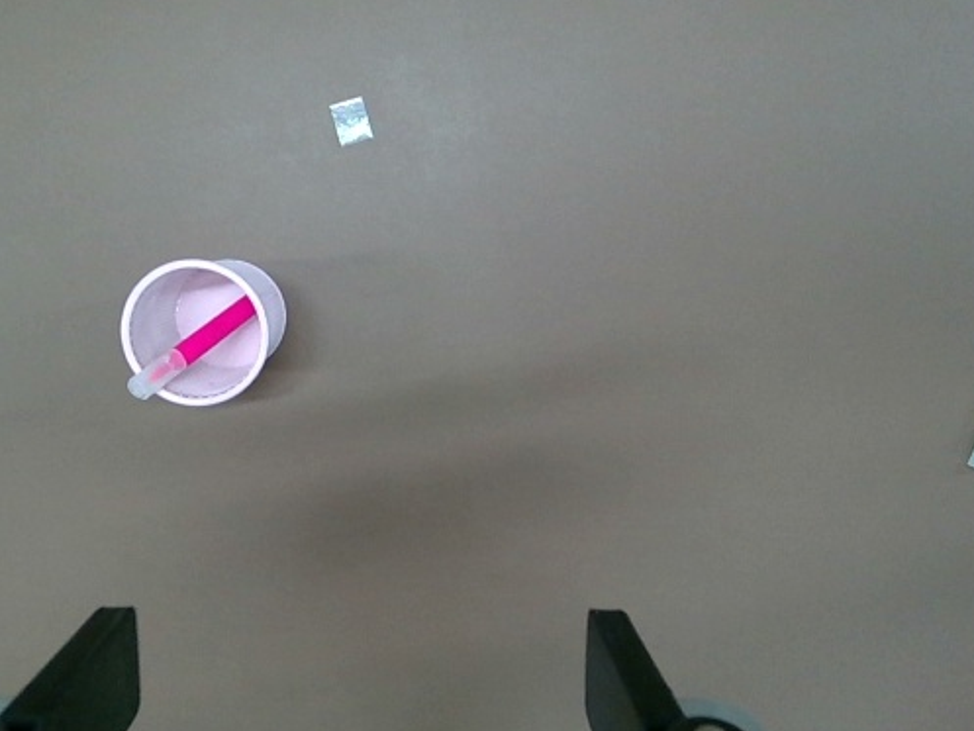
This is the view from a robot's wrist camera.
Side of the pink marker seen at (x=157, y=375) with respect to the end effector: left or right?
Left.
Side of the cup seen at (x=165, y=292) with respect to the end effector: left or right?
Left.
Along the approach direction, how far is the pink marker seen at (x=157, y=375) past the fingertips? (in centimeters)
~29.9 cm.
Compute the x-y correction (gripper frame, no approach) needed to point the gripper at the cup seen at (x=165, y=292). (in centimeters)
Left 15.5 cm, then up 6.3 cm.
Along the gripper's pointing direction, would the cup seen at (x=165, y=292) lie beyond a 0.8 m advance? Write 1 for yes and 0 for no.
0
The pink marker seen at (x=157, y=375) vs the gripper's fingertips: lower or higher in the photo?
Higher.
